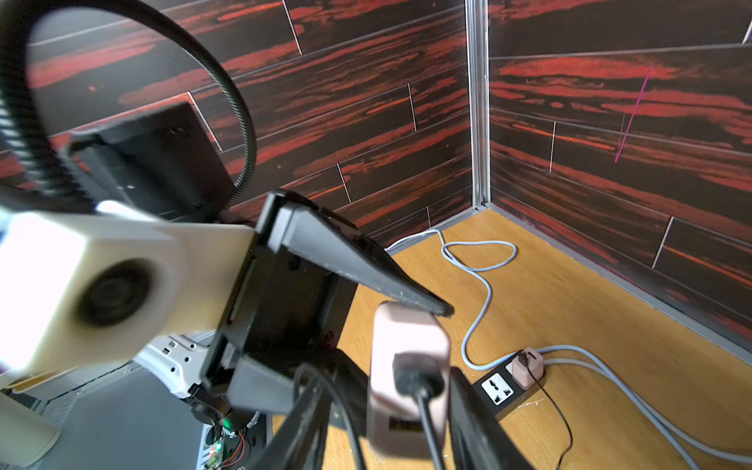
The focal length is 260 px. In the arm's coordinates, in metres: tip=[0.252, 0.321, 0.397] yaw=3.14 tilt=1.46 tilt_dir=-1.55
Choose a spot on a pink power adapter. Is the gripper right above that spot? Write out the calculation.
Pink power adapter: at (407, 338)
Spot straight below the gripper: below the picture
Error right in the picture ≈ 0.012 m
Error up in the picture ≈ 0.004 m
Picture right, in the arm's axes = (cos(yaw), sin(yaw)) = (cos(3.14), sin(3.14)) = (-1.000, 0.002)
Picture up, in the arm's axes = (-sin(yaw), cos(yaw)) = (-0.002, -1.000)
Move = error right * picture right + error up * picture up = 0.012 * (-1.000, 0.002) + 0.004 * (-0.002, -1.000) = (-0.012, -0.004) m
New position = tip + move = (0.252, 0.321) + (-0.012, -0.004) = (0.240, 0.317) m
Length of the move = sqrt((-0.012)^2 + (-0.004)^2) = 0.013 m
Lined up (within 0.02 m)? 0.013 < 0.02, so yes
